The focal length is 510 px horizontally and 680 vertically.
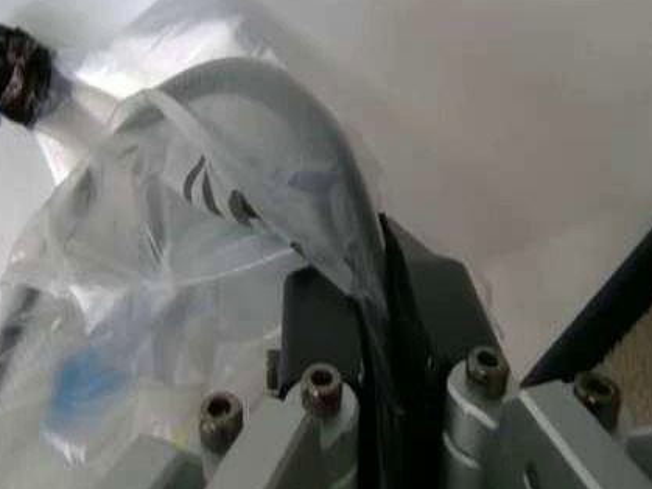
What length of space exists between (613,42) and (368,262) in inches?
15.82

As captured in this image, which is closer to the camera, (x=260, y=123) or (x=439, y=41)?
(x=260, y=123)

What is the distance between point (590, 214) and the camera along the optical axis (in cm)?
47.6

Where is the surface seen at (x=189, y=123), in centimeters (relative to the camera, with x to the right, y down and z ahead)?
(-3.8, -2.5, 13.9)

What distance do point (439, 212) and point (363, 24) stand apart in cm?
14.7

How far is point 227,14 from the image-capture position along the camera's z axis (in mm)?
373

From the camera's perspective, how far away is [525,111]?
438 millimetres

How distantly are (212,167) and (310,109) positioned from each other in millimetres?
28

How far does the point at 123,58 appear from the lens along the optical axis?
37.6 centimetres

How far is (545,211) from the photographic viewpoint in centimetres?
47.3

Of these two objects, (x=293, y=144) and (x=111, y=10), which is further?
(x=111, y=10)

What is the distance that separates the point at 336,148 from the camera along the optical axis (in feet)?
0.41

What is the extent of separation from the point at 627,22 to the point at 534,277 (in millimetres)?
184

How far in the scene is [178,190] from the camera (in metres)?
0.15

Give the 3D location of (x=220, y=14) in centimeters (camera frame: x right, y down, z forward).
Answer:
(-7.9, -12.8, 37.2)

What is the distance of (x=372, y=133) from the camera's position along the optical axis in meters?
0.44

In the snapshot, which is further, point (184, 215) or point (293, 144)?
point (184, 215)

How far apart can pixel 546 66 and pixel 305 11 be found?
20.3 cm

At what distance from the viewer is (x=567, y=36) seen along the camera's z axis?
418 millimetres

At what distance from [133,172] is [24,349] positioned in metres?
0.08

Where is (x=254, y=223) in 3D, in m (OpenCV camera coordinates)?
(-0.019, -0.004, 0.130)

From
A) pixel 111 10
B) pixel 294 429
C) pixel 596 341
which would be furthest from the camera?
pixel 596 341

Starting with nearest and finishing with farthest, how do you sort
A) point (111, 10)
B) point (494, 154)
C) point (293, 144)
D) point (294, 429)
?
1. point (294, 429)
2. point (293, 144)
3. point (111, 10)
4. point (494, 154)
